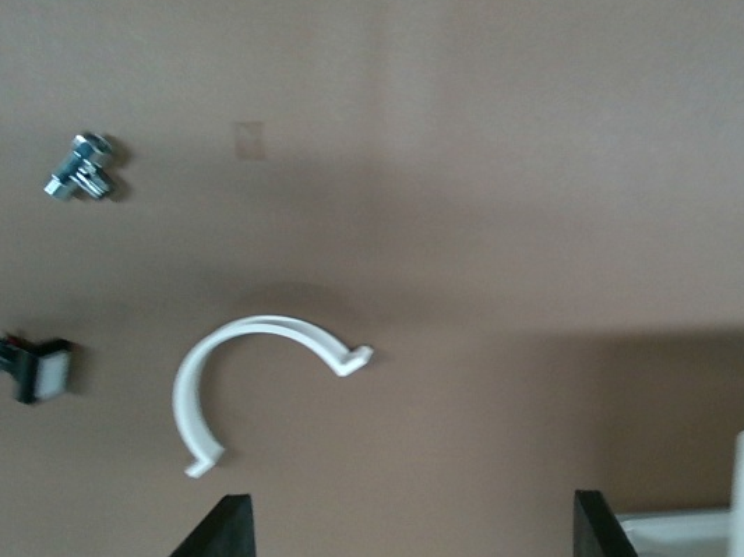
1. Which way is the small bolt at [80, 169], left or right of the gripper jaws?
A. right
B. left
B.
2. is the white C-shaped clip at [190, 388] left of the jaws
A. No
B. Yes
B.
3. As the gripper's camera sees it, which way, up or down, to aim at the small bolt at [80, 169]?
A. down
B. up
B.
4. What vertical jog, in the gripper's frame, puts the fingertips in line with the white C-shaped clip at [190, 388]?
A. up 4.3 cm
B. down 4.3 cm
B.
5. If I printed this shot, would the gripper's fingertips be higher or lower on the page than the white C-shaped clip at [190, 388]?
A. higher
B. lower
B.
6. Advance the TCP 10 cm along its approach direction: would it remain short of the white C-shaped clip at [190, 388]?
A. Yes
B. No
A.
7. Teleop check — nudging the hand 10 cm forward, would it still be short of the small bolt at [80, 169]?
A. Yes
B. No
A.
